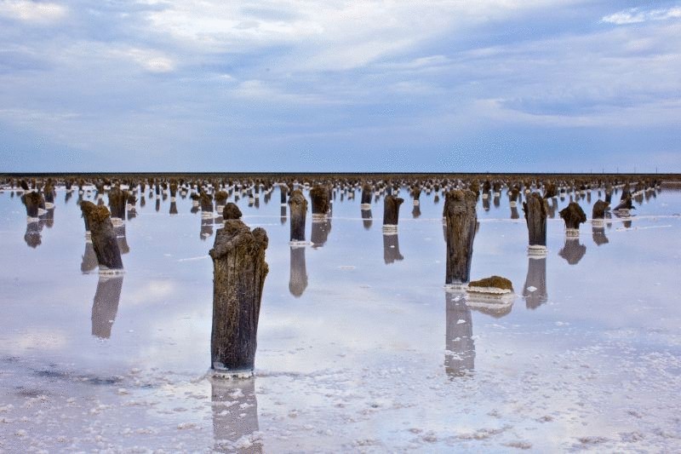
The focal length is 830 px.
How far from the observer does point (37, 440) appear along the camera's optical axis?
19.2 ft

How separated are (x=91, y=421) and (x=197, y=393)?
39.4 inches

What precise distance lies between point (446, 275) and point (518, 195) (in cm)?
3822

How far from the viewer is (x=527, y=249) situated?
19281 mm

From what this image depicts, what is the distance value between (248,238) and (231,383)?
4.27ft

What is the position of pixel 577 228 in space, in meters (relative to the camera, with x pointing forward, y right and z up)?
(23.30, 6.63, -0.05)

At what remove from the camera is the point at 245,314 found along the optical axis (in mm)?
7551

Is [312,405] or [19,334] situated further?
[19,334]

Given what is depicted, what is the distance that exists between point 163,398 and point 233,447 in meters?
1.38

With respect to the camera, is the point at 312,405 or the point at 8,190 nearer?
the point at 312,405

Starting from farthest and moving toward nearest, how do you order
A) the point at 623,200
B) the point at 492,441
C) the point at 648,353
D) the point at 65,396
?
the point at 623,200 → the point at 648,353 → the point at 65,396 → the point at 492,441

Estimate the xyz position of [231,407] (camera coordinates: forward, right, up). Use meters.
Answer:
(6.70, -0.88, -1.45)

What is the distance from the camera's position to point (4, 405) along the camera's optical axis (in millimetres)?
6703

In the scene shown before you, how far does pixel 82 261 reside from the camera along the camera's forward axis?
648 inches

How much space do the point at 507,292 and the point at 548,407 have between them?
18.3 feet

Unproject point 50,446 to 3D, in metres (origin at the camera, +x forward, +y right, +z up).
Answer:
(5.76, -2.00, -1.52)

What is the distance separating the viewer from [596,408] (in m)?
6.62

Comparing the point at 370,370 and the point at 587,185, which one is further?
the point at 587,185

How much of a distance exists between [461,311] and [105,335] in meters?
4.55

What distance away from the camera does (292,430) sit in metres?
6.14

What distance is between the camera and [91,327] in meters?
9.88

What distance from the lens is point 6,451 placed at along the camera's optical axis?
5.65 metres

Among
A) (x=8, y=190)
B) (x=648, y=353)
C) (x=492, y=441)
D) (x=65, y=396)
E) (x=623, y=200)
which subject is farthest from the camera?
(x=8, y=190)
